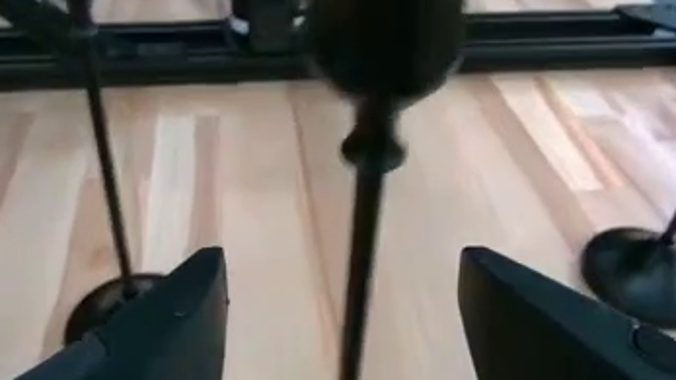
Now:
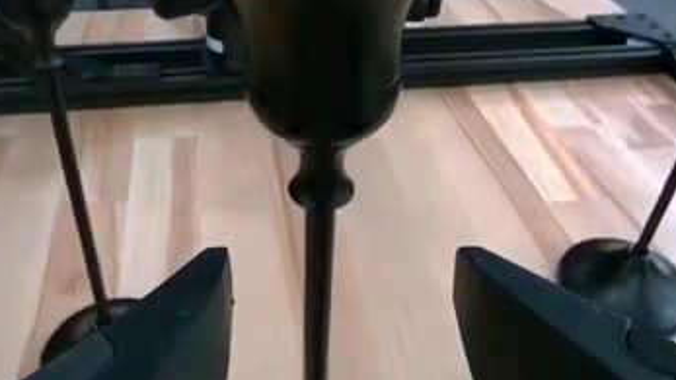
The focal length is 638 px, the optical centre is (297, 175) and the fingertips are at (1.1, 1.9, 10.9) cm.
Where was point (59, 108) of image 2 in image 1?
[92, 78]
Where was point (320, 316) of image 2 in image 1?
[362, 284]
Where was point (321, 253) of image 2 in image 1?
[368, 220]
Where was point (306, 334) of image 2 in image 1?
[344, 305]
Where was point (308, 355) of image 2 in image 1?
[344, 327]
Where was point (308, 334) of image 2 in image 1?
[347, 304]
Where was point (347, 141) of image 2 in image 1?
[404, 101]
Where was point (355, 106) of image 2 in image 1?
[416, 62]
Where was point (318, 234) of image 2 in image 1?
[367, 199]
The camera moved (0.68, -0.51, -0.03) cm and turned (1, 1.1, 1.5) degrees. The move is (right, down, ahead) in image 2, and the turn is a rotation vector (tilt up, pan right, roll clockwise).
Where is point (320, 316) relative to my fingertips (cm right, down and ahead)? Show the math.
In image 1: (362, 284)
Lens distortion: small
Corrected for the turn = (362, 284) rotated by (-1, -1.1, -1.5) degrees = (353, 294)
Shift in x = 353 - 320 = 33 px
Pixels from centre = 353 - 297 = 56 px
Depth = (focal length * move right - pixels from centre * move ahead) / shift = (638 * 0.68 - 56 * (-0.03)) / 33 = (433.84 - (-1.68)) / 33 = 435.52 / 33 = 13.2 cm
Right of the camera = (x - centre x) * depth / focal length = (320 - 297) * 13.2 / 638 = 0.5 cm
Down from the camera = (y - centre y) * depth / focal length = (316 - 175) * 13.2 / 638 = 2.9 cm
Offset = (right, down, depth) - fingertips = (0.5, 2.9, 13.2) - (1.1, 1.9, 10.9) = (-0.6, 1.0, 2.3) cm
Between the fingers? no
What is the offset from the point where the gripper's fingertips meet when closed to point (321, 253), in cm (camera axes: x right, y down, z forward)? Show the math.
In image 1: (368, 220)
Lens distortion: small
Corrected for the turn = (368, 220) rotated by (-1, -1.1, -1.5) degrees = (357, 229)
Shift in x = 357 - 321 = 36 px
Pixels from centre = 357 - 297 = 60 px
Depth = (focal length * move right - pixels from centre * move ahead) / shift = (638 * 0.68 - 60 * (-0.03)) / 36 = (433.84 - (-1.8)) / 36 = 435.64 / 36 = 12.1 cm
Right of the camera = (x - centre x) * depth / focal length = (321 - 297) * 12.1 / 638 = 0.5 cm
Down from the camera = (y - centre y) * depth / focal length = (253 - 175) * 12.1 / 638 = 1.5 cm
Offset = (right, down, depth) - fingertips = (0.5, 1.5, 12.1) - (1.1, 1.9, 10.9) = (-0.6, -0.4, 1.2) cm
Between the fingers? maybe
